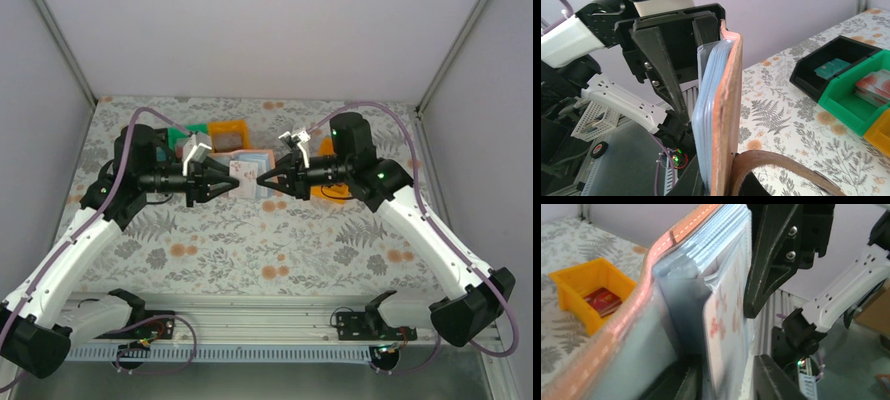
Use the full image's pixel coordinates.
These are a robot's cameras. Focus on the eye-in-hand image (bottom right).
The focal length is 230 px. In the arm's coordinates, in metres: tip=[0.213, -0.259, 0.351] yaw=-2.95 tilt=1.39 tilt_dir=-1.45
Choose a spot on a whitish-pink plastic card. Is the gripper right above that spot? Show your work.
Whitish-pink plastic card: at (727, 332)
Where the gripper would land: (729, 366)
Error right in the image: about -0.006 m
Error up in the image: about 0.005 m
Image right, in the arm's axes = (cos(yaw), sin(yaw)) = (cos(-2.95), sin(-2.95)) = (-0.982, -0.190)
Image up, in the arm's axes = (-sin(yaw), cos(yaw)) = (0.190, -0.982)
Move = error right * image right + error up * image up = -0.006 * (-0.982, -0.190) + 0.005 * (0.190, -0.982) = (0.007, -0.004) m
Goal = tip + move = (0.213, -0.259) + (0.007, -0.004) = (0.220, -0.263) m
Distance to move = sqrt(0.007^2 + (-0.004)^2) = 0.008 m
Lined up (within 0.02 m)? 0.008 < 0.02, so yes
